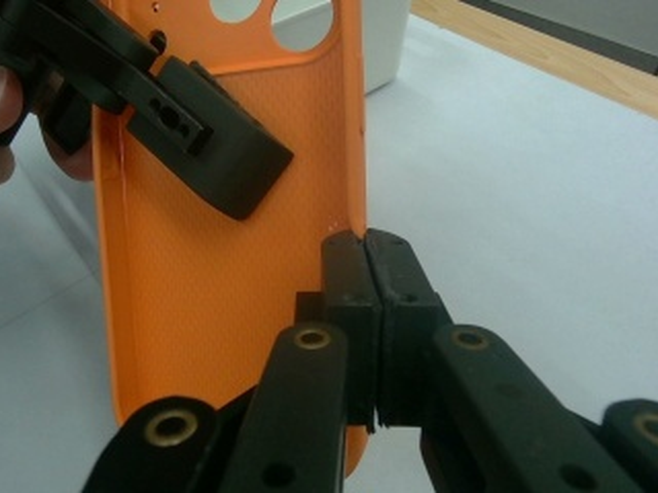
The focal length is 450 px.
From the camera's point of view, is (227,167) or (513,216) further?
(513,216)

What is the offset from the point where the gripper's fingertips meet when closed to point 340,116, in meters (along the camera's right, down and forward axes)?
(-0.003, -0.043, 0.007)

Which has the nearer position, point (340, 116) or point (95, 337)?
point (340, 116)

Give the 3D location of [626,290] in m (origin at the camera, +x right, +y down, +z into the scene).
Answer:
(0.169, 0.025, 0.256)

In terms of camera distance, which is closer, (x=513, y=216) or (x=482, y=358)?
(x=482, y=358)

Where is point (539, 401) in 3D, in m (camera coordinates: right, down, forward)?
(0.027, 0.020, 0.057)

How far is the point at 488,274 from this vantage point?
265 mm

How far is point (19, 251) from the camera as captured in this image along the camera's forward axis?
0.934 feet

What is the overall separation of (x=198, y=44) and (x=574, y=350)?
22.8 cm

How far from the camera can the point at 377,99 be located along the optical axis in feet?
1.227

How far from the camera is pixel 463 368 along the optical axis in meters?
0.064

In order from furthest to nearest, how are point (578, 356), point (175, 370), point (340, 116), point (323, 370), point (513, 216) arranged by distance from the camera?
point (513, 216), point (578, 356), point (175, 370), point (340, 116), point (323, 370)

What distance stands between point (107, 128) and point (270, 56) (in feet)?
0.215

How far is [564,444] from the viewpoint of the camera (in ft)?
0.163

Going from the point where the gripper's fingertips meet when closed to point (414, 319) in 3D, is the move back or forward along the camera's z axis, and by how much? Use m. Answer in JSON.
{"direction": "back", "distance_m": 0.036}

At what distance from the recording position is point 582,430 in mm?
52

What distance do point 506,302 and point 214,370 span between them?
0.174 m

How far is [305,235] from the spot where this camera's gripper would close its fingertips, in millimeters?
27

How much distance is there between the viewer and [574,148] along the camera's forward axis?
33.1 cm

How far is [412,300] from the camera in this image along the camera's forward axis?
79 millimetres

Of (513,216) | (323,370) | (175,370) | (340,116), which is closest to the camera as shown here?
(323,370)

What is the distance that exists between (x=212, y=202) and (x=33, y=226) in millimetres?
233

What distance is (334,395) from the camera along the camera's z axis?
5.8 cm

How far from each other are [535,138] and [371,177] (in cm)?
13.2

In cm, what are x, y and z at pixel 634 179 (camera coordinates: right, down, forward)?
(21.0, -4.6, 31.0)

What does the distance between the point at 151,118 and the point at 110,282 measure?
6.1 cm

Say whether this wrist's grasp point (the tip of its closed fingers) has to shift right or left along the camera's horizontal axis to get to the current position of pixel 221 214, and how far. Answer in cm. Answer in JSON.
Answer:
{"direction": "left", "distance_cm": 4.1}
